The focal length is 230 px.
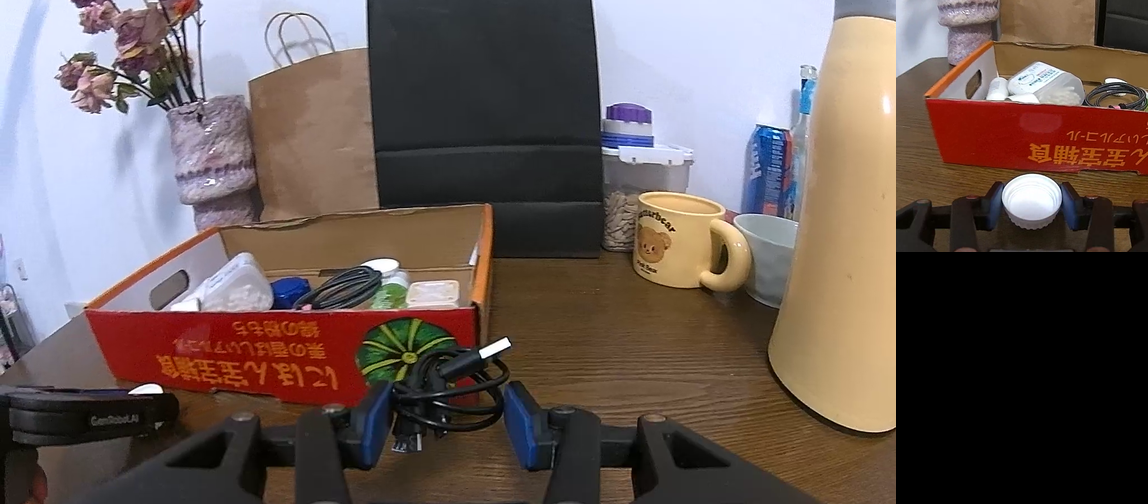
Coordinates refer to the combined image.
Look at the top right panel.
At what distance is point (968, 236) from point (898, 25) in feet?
2.30

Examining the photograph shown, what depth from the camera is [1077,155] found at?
0.607 feet

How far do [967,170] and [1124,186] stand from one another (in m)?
0.14

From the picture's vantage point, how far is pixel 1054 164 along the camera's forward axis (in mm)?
194

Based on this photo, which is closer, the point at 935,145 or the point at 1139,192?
the point at 1139,192

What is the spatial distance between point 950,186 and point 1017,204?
0.09 m

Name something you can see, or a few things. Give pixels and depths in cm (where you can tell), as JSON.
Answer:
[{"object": "red cardboard box", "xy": [1065, 138], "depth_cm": 17.6}, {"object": "white bottle cap", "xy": [1032, 199]}, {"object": "coiled cable", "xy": [1116, 94]}, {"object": "cotton-swab container", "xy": [1049, 82], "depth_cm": 25.3}]

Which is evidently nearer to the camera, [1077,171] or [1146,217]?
[1146,217]

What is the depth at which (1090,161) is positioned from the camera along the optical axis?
0.613ft

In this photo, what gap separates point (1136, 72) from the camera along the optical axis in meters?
0.35

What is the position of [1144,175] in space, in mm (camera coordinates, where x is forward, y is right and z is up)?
(191, 116, -47)

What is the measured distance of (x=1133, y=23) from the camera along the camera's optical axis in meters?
0.35

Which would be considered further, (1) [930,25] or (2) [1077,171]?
(1) [930,25]

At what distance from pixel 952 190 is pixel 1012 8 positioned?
405 millimetres

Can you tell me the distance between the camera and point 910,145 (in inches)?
9.44

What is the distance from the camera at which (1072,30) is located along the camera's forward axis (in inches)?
16.57

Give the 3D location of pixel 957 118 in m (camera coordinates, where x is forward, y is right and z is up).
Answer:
(0.179, -0.052, 0.006)

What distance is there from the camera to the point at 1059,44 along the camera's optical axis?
1.158 ft
